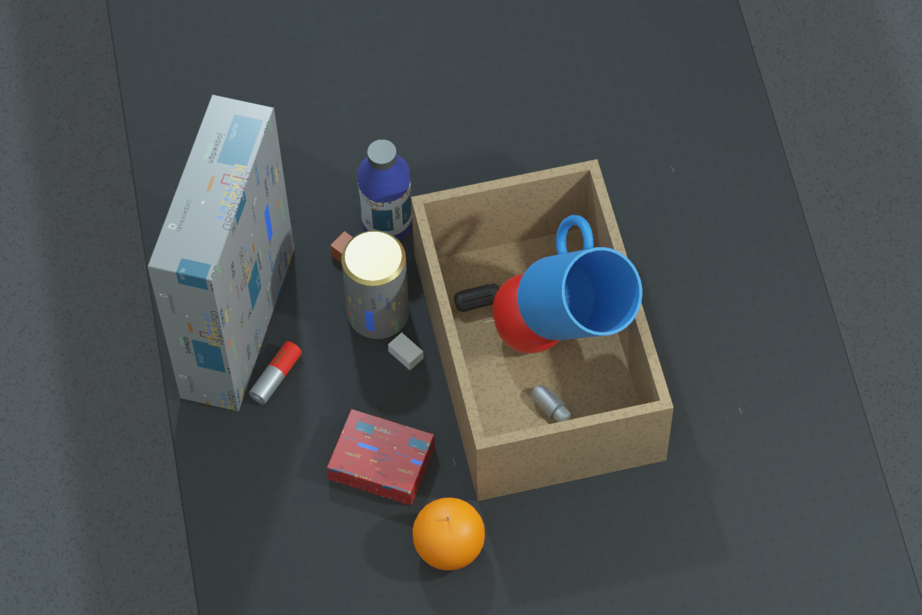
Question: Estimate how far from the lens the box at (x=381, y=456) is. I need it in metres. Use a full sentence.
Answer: The box at (x=381, y=456) has a depth from the camera of 2.49 m.

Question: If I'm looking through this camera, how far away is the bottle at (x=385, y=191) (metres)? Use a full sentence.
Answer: In this image, the depth of the bottle at (x=385, y=191) is roughly 2.56 m.

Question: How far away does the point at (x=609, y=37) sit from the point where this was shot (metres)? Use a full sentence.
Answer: The camera sees the point at (x=609, y=37) at a depth of 2.78 m.

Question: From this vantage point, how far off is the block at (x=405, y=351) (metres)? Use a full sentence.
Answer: The estimated depth of the block at (x=405, y=351) from the camera is 2.57 m.

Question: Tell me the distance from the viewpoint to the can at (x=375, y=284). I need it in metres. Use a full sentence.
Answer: The can at (x=375, y=284) lies at roughly 2.49 m from the camera.

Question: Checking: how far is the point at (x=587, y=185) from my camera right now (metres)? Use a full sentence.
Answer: Along the camera's viewing axis, the point at (x=587, y=185) is 2.58 m out.

